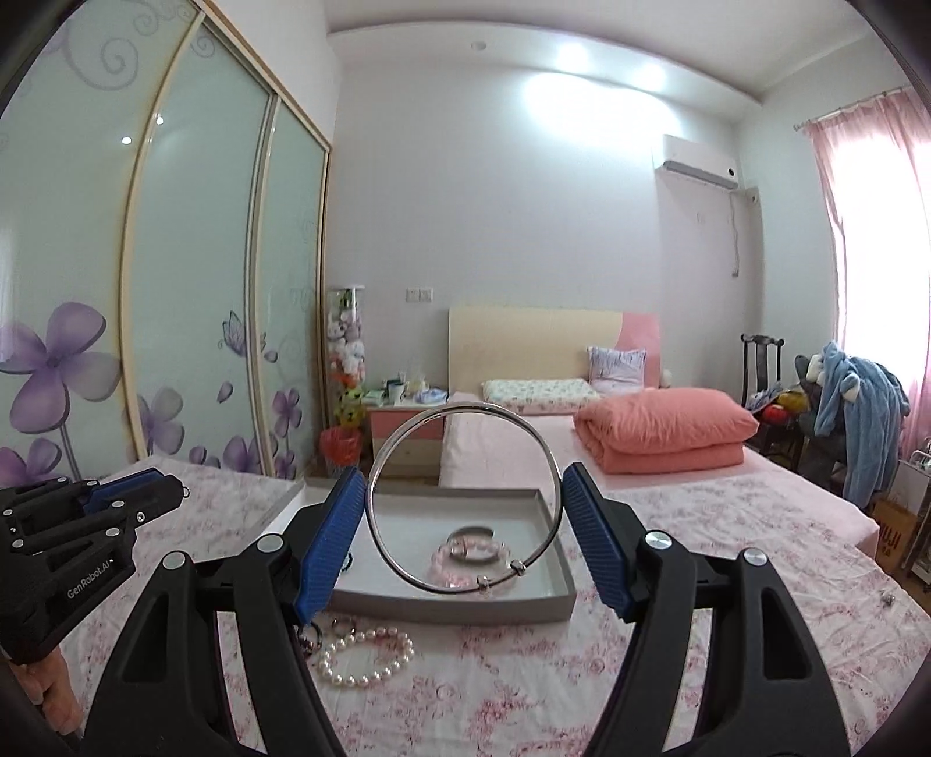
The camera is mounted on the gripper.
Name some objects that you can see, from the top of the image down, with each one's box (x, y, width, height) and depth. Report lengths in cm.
- white air conditioner: [654, 135, 85, 55]; 199.1 cm
- floral pillow: [588, 346, 58, 50]; 218.1 cm
- floral pillow: [482, 378, 119, 37]; 193.7 cm
- pink folded quilt: [574, 388, 184, 85]; 113.3 cm
- pink nightstand: [367, 401, 78, 77]; 209.5 cm
- red trash bin: [319, 427, 44, 51]; 199.3 cm
- gray shallow box: [328, 482, 248, 143]; 42.1 cm
- white pearl bracelet: [318, 627, 96, 61]; 18.9 cm

